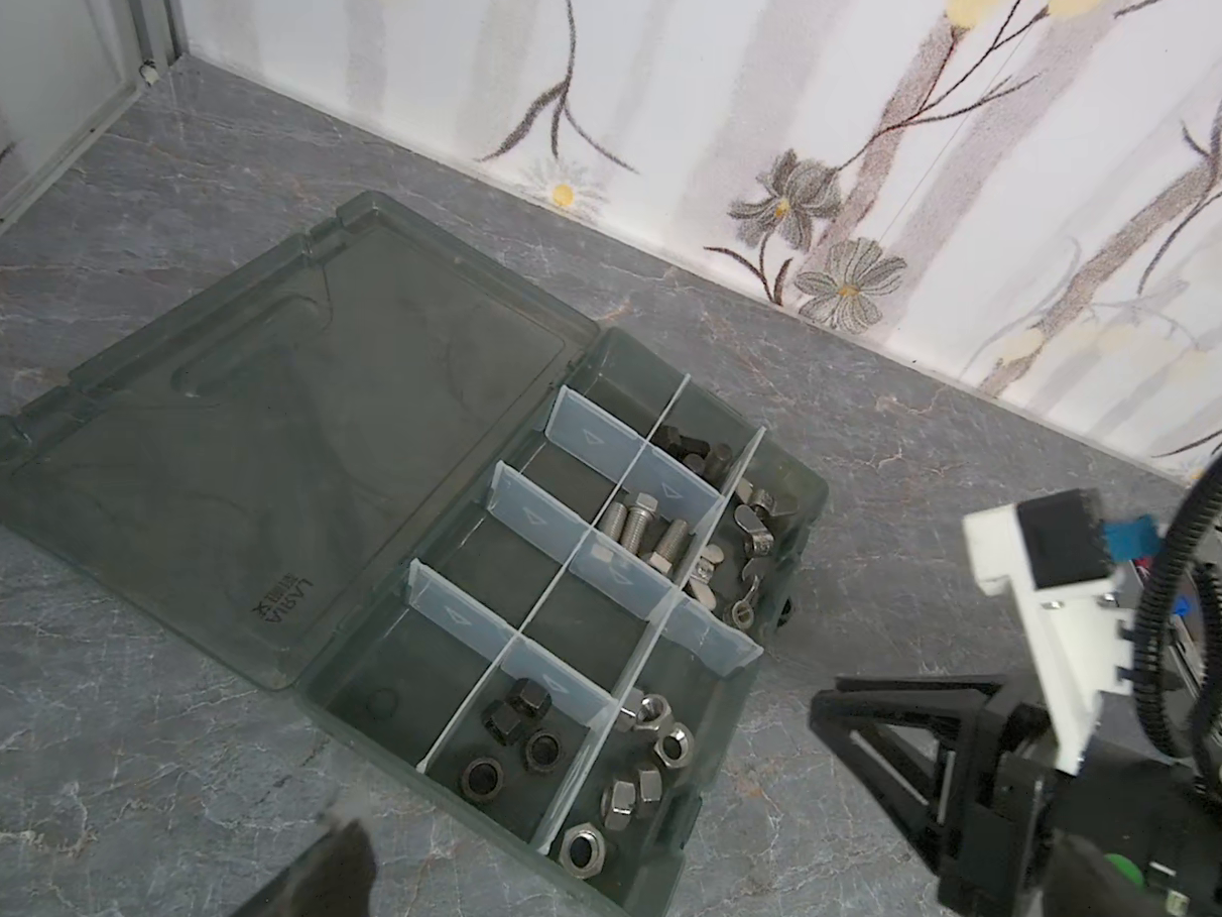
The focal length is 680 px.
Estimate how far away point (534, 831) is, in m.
0.35
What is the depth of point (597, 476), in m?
0.47
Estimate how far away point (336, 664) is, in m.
0.33
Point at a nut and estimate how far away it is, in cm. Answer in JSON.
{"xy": [593, 842], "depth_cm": 35.9}
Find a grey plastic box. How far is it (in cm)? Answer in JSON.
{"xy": [331, 468], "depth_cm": 40.1}
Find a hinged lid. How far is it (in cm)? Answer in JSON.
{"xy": [243, 459], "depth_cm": 38.4}
